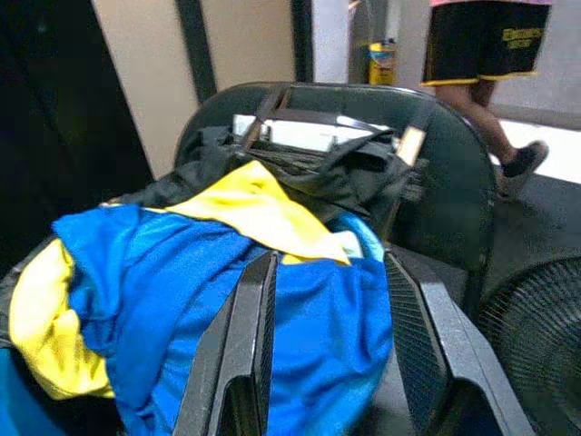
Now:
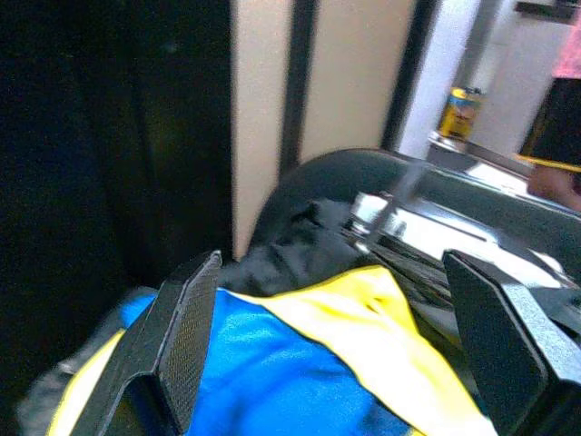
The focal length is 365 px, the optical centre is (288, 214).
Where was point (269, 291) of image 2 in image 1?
[173, 201]
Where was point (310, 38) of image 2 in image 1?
[200, 15]
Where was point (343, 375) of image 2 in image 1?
[228, 232]
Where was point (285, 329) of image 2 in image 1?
[185, 219]
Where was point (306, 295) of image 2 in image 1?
[201, 195]
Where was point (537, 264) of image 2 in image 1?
[369, 130]
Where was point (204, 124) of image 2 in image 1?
[96, 90]
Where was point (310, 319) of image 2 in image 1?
[205, 208]
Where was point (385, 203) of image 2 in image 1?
[254, 118]
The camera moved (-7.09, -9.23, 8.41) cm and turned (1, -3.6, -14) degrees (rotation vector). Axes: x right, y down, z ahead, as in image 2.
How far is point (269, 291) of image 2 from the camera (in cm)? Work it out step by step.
Match in image 1: (173, 201)
Lens distortion: small
Corrected for the turn = (173, 201) rotated by (-1, 3.6, 14) degrees = (203, 183)
Disparity in y = 183 - 291 = -108 px
Pixels from centre = 183 - 214 = -31 px
Depth = (focal length * move down - pixels from centre * move ahead) / disparity = (365 * (-9.23) - (-31) * 8.41) / (-108) = (-3368.95 - (-260.71)) / (-108) = -3108.24 / (-108) = 28.8 cm
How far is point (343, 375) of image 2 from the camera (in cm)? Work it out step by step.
Match in image 1: (228, 232)
Lens distortion: small
Corrected for the turn = (228, 232) rotated by (-1, 3.6, 14) degrees = (248, 226)
Disparity in y = 226 - 375 = -149 px
Pixels from centre = 226 - 214 = 12 px
Depth = (focal length * move down - pixels from centre * move ahead) / disparity = (365 * (-9.23) - 12 * 8.41) / (-149) = (-3368.95 - 100.92) / (-149) = -3469.87 / (-149) = 23.3 cm
